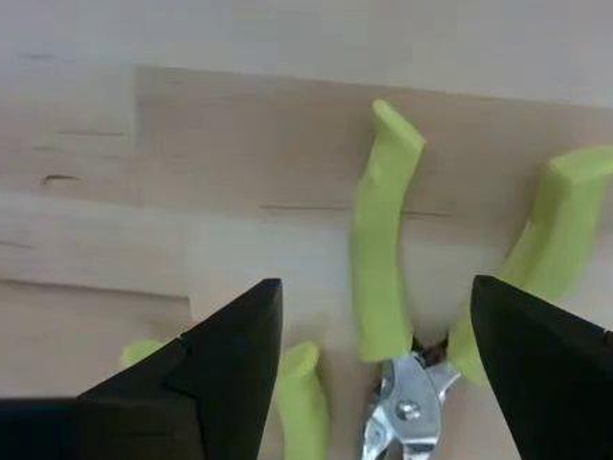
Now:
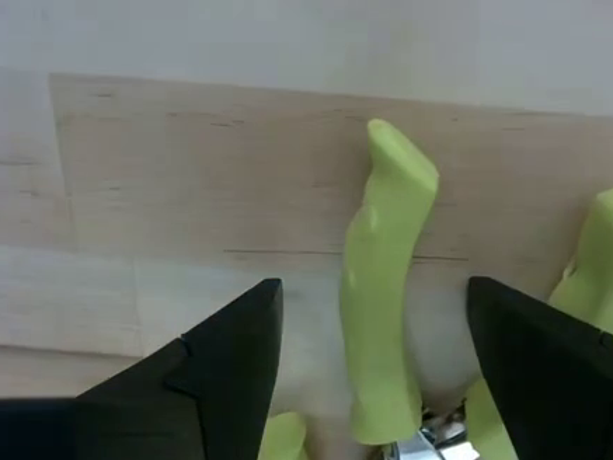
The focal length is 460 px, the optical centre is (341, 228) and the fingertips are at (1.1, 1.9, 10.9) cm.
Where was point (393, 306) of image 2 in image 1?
[390, 255]
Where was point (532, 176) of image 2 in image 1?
[497, 146]
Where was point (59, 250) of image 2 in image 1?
[128, 206]
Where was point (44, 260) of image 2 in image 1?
[115, 214]
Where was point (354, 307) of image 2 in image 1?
[360, 256]
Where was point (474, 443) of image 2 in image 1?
[455, 363]
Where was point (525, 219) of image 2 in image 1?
[492, 180]
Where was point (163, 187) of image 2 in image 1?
[214, 154]
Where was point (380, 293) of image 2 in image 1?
[379, 244]
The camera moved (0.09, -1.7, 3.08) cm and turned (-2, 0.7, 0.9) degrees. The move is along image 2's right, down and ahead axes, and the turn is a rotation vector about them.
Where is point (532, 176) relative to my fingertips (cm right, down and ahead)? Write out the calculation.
Same point in image 1: (497, 146)
Lens distortion: small
With the camera's turn undone = (497, 146) rotated by (2, -0.7, -0.9) degrees = (490, 127)
Shift in y = 127 - 176 = -49 px
Pixels from centre = 127 - 228 = -101 px
Depth = (focal length × move down - pixels from centre × move ahead) / shift = (460 × (-1.7) - (-101) × 3.08) / (-49) = (-782 - (-311.08)) / (-49) = -470.92 / (-49) = 9.6 cm
Right of the camera = (x - centre x) × depth / focal length = (532 - 341) × 9.6 / 460 = 4.0 cm
Down from the camera = (y - centre y) × depth / focal length = (176 - 228) × 9.6 / 460 = -1.1 cm
Offset = (right, down, depth) - fingertips = (4.0, -1.1, 9.6) - (1.1, 1.9, 10.9) = (2.9, -3.0, -1.3) cm
Between the fingers? no
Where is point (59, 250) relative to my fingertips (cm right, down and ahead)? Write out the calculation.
Same point in image 1: (128, 206)
Lens distortion: small
With the camera's turn undone = (128, 206) rotated by (2, -0.7, -0.9) degrees = (120, 193)
Shift in x = 120 - 59 = 61 px
Pixels from centre = 120 - 341 = -221 px
Depth = (focal length × move right - pixels from centre × move ahead) / shift = (460 × 0.09 - (-221) × 3.08) / 61 = (41.4 - (-680.68)) / 61 = 722.08 / 61 = 11.8 cm
Right of the camera = (x - centre x) × depth / focal length = (59 - 341) × 11.8 / 460 = -7.2 cm
Down from the camera = (y - centre y) × depth / focal length = (250 - 228) × 11.8 / 460 = 0.6 cm
Offset = (right, down, depth) - fingertips = (-7.2, 0.6, 11.8) - (1.1, 1.9, 10.9) = (-8.3, -1.3, 0.9) cm
Between the fingers? no
